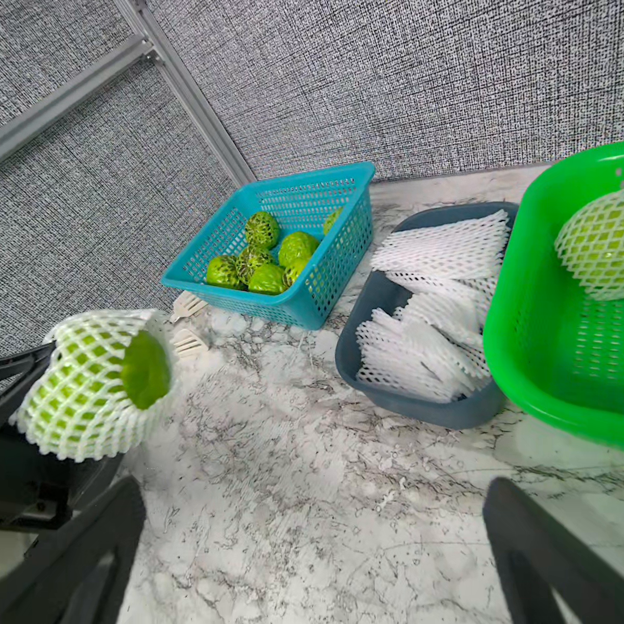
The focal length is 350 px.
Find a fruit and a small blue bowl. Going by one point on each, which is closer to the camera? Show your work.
Fruit: at (298, 245), depth ≈ 56.0 cm
Small blue bowl: at (468, 412), depth ≈ 28.6 cm
Comparison: 28.6 < 56.0
Closer to the camera: small blue bowl
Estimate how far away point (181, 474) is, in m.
0.47
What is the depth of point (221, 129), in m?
0.87
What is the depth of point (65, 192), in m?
0.69
